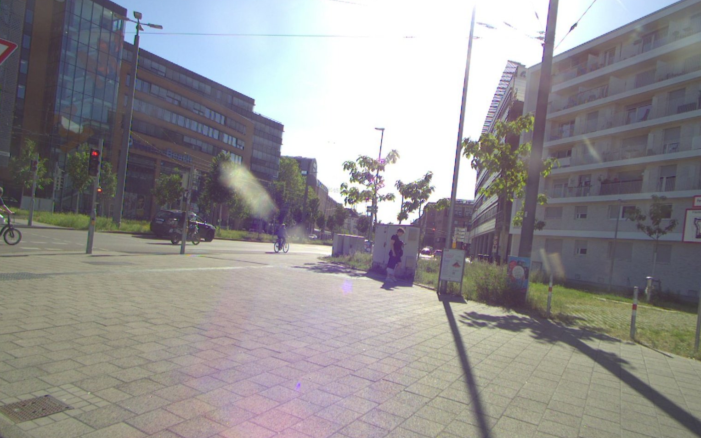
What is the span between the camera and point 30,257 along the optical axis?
38.6ft

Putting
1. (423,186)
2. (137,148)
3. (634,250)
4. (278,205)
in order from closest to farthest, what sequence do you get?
(423,186), (634,250), (278,205), (137,148)

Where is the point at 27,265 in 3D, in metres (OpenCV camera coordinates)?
(-7.26, 1.01, 10.13)

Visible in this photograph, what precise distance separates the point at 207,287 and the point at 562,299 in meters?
12.1

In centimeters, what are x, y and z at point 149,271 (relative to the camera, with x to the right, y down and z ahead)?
(-488, 124, 1095)

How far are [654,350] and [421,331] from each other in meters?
4.14

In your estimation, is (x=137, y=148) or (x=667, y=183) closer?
(x=667, y=183)

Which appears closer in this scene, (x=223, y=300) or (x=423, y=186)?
(x=223, y=300)

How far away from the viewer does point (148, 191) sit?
2997 inches

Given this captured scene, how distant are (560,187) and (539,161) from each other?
36895mm

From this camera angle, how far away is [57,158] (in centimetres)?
6356

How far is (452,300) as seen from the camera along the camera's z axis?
37.7 feet

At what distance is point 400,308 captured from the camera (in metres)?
9.11

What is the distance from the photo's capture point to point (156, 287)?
8.66 m

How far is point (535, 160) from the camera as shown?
39.3 feet

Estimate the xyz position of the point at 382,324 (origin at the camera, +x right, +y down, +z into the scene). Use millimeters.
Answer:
(526, 1646, 7278)

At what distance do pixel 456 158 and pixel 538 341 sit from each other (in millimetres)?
6797

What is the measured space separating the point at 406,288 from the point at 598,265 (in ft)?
107

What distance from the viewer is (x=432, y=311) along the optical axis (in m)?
9.33

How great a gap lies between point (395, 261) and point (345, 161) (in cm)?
1040

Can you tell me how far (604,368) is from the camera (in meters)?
5.85

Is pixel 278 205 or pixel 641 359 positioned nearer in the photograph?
pixel 641 359

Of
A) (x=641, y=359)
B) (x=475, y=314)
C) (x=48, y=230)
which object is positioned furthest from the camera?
(x=48, y=230)
